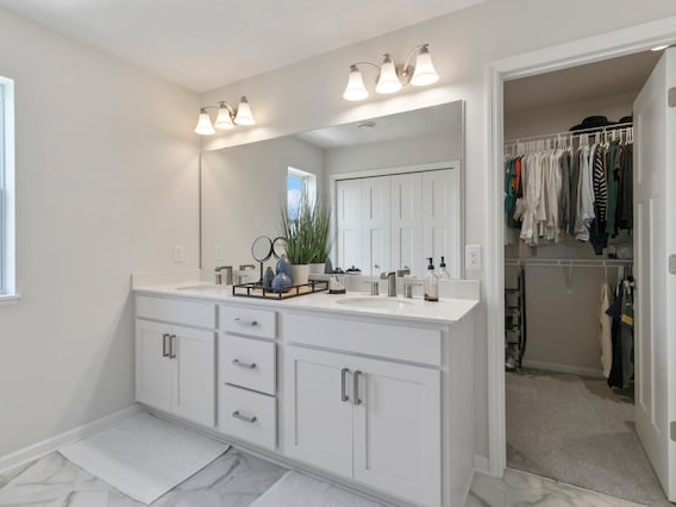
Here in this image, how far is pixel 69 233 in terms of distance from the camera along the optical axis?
2.19 m

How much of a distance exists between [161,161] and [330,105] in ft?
4.28

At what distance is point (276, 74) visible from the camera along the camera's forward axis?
8.56 ft

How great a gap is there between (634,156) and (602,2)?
0.90 meters

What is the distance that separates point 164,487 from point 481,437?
1.57 metres

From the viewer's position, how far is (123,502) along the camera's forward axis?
1.66 metres

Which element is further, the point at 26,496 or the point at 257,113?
the point at 257,113

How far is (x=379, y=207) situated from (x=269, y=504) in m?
1.61

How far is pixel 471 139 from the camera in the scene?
6.46ft

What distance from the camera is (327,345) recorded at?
1735 mm

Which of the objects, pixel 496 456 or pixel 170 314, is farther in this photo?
pixel 170 314

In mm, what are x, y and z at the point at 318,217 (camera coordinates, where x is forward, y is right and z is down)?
(2406, -129, -233)

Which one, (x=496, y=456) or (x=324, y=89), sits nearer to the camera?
(x=496, y=456)

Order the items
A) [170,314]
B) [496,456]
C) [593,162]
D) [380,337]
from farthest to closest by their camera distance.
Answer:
[593,162], [170,314], [496,456], [380,337]

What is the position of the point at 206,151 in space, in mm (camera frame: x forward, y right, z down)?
(2965, -1052, -811)

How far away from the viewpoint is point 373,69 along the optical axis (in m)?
2.23

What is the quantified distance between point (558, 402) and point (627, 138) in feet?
6.89

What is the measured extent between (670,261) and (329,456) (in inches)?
68.1

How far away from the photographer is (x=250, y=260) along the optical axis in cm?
273

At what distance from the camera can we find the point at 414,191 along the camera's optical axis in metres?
2.16

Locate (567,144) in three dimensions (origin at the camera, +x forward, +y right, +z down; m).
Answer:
(3.33, 2.00, -0.95)

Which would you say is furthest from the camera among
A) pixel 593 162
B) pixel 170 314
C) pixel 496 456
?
pixel 593 162

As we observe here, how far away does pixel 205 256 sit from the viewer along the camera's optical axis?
2.97 metres
